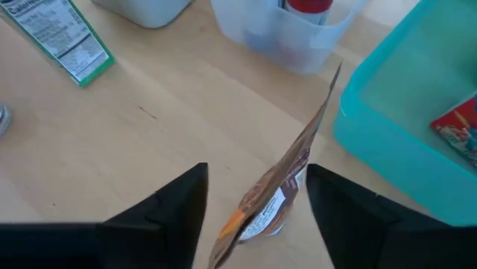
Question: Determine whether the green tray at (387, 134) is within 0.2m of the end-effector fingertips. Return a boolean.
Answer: True

